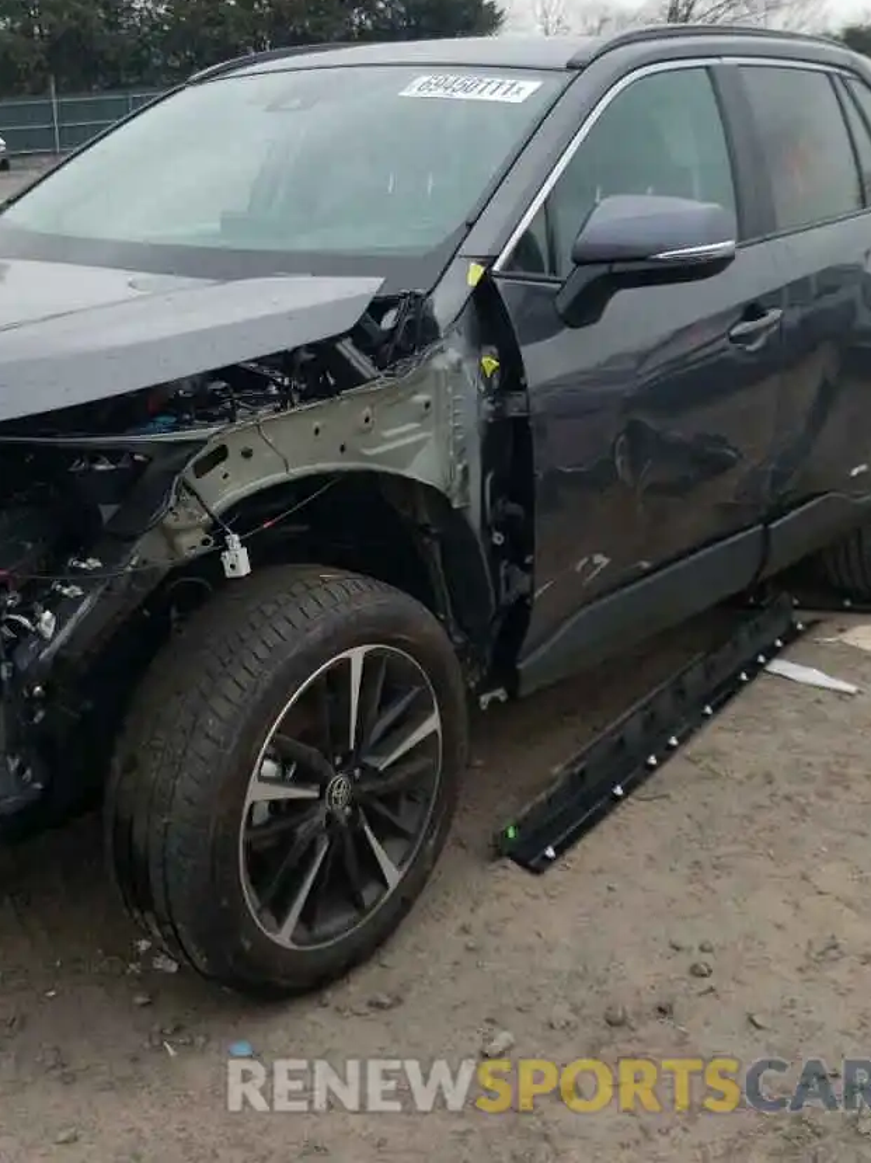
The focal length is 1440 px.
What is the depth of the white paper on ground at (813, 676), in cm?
460.5
